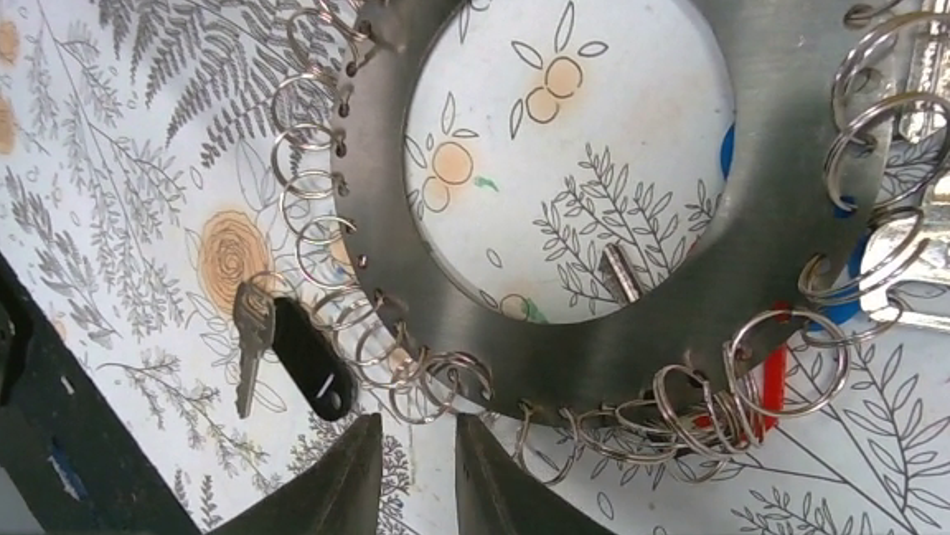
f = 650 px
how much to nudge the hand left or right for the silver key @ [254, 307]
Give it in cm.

Roughly 5.9 cm left for the silver key @ [254, 307].

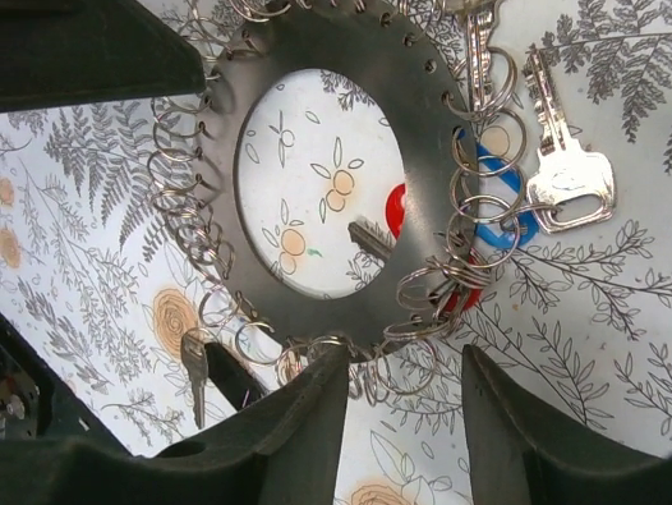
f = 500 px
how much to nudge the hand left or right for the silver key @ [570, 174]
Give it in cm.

Roughly 4.9 cm right for the silver key @ [570, 174].

